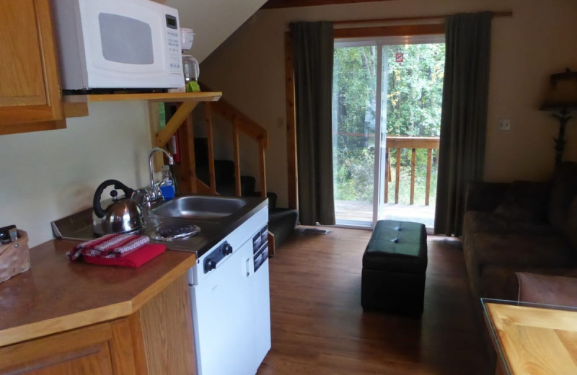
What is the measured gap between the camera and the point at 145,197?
216 centimetres

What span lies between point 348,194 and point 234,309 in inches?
113

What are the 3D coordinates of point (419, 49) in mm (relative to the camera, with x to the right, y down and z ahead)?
(1262, -1332, 4031)

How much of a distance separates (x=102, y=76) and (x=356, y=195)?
3.43 m

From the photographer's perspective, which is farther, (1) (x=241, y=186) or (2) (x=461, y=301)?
(1) (x=241, y=186)

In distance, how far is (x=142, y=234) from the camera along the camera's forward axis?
5.89 feet

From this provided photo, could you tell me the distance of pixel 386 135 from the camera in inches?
172

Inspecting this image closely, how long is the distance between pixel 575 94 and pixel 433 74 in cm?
119

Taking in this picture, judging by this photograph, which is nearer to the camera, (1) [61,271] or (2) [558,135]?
(1) [61,271]

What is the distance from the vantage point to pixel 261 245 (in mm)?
2166

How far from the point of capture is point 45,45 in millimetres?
1335

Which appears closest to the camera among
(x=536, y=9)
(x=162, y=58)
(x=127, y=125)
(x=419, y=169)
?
(x=162, y=58)

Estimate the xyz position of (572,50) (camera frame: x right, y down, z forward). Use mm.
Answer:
(2469, -1195, 3637)

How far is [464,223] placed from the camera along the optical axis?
3.64 m

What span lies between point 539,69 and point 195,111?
11.3ft

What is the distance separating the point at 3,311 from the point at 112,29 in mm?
973

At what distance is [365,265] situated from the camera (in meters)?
2.81

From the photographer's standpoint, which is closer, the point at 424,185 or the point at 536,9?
the point at 536,9

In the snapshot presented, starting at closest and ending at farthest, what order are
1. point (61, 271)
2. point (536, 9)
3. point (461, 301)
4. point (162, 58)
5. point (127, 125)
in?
point (61, 271), point (162, 58), point (127, 125), point (461, 301), point (536, 9)

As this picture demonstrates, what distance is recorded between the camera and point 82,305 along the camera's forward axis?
3.94 ft

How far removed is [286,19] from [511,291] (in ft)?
11.1

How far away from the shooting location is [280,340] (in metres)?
2.56

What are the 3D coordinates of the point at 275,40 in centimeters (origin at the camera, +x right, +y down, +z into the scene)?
(-13, -153, 434)
